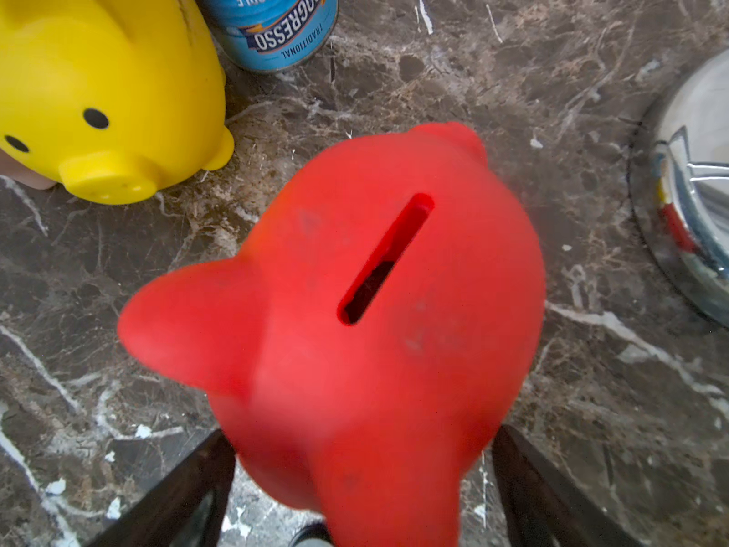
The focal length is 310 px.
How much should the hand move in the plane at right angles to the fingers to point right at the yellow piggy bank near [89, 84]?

Left: 10.2 cm, up: 9.5 cm.

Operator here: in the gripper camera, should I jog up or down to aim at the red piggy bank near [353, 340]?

Up.

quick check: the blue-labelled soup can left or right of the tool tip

Left.

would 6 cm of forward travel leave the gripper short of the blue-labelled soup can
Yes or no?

Yes.

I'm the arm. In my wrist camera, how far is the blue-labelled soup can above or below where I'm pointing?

Up: 12.4 cm.

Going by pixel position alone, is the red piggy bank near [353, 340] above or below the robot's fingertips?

Above.

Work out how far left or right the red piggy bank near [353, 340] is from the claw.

Left: 0.2 cm.

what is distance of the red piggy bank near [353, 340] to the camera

6.3 cm.

